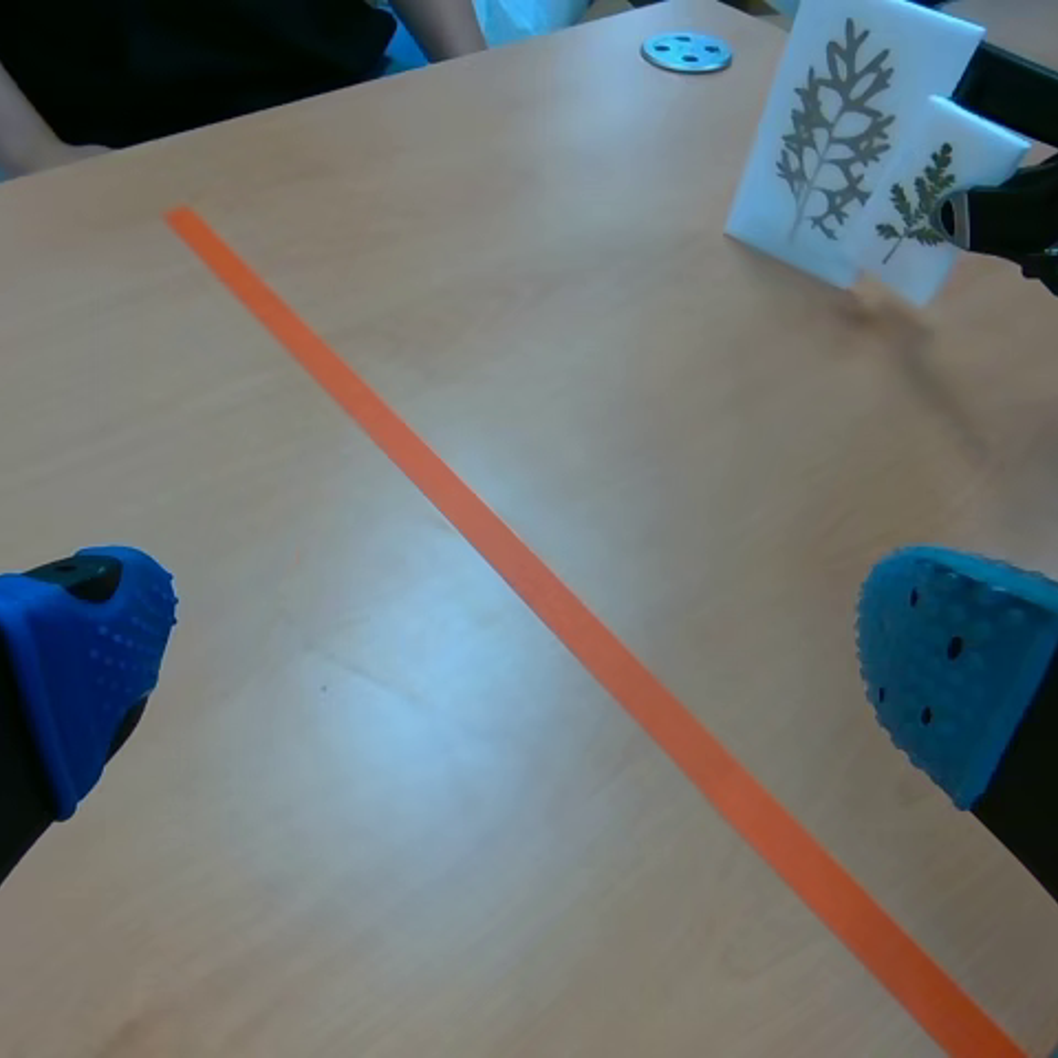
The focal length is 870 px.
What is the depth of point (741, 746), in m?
0.333
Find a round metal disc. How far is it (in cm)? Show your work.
Pixel: (688, 54)
Edges: (642, 51), (730, 51)
Apparent size = 730 - 642 = 88 px
True size ≈ 7.7 cm
Distance = focal length · true size / apparent size = 870 · 7.7 / 88 = 76.1 cm
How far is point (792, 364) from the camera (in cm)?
47.9
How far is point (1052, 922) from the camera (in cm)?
29.4
